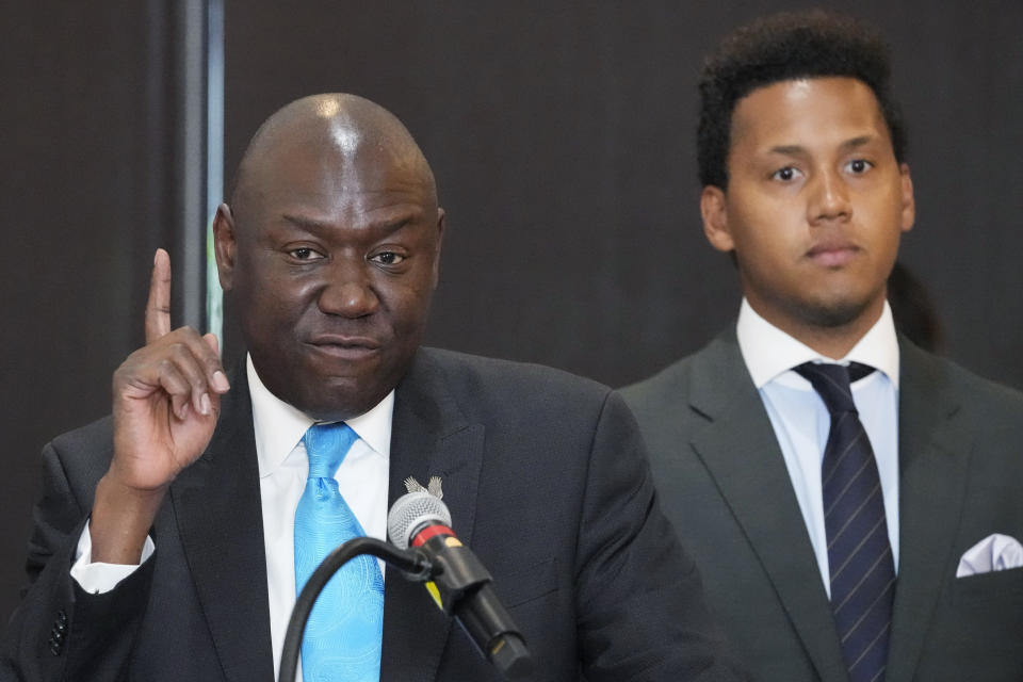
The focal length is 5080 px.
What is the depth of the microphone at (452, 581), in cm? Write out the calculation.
Opposite edges: (408, 481), (514, 681)
Actual size parallel to the image plane ≈ 17.7 cm
Apparent size = √((514 - 408)² + (681 - 481)²) = 226 px
Distance from the camera = focal length · actual size / apparent size = 5080 · 17.7 / 226 = 397.9 cm
